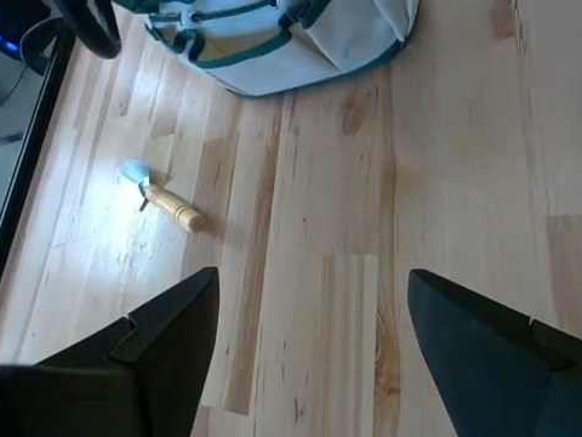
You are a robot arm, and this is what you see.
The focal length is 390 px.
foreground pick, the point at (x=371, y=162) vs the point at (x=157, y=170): point at (x=371, y=162)
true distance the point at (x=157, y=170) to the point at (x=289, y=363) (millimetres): 248
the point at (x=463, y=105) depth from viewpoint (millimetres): 266
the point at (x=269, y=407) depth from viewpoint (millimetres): 266
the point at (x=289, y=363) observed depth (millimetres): 269
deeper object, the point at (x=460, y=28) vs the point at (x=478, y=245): point at (x=460, y=28)
